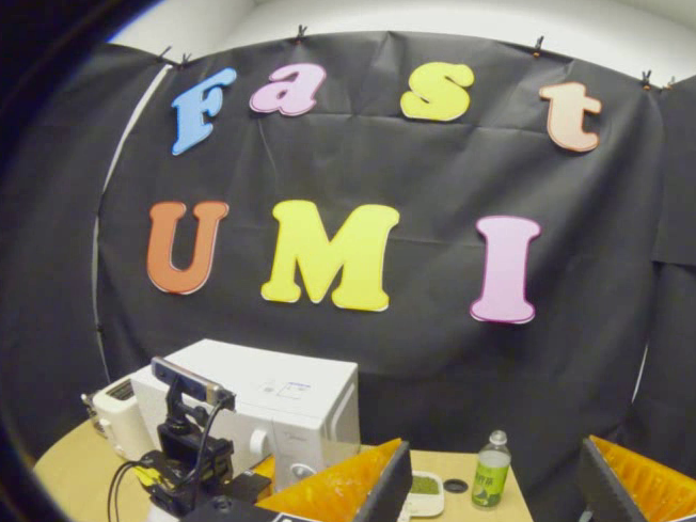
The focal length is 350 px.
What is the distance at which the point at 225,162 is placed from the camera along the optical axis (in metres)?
0.921

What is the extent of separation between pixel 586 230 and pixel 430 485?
0.854m

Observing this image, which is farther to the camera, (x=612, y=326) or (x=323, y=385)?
(x=612, y=326)

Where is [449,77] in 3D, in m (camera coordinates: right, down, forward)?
(0.247, -0.678, 0.934)

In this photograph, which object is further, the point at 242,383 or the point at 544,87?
the point at 544,87

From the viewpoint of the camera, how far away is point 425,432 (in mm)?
833

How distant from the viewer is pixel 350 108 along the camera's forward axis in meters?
0.963

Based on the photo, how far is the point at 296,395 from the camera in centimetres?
56.7

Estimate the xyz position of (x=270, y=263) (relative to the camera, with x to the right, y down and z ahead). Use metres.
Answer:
(-0.213, 0.000, 0.926)

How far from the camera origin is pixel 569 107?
2.752 feet

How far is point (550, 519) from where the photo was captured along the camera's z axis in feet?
2.403

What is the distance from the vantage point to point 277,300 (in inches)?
36.12

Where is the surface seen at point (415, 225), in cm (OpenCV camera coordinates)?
(17.6, -10.7, 90.5)

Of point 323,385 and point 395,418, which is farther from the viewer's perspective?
point 395,418

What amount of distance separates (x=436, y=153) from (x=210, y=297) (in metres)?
0.752

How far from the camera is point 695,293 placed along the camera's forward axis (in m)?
0.520

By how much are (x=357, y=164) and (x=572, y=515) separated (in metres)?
1.539

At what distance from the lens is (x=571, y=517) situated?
71.4 cm

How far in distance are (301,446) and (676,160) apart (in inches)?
50.19

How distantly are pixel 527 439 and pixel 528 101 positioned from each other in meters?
1.194

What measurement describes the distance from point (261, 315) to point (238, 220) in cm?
29.1
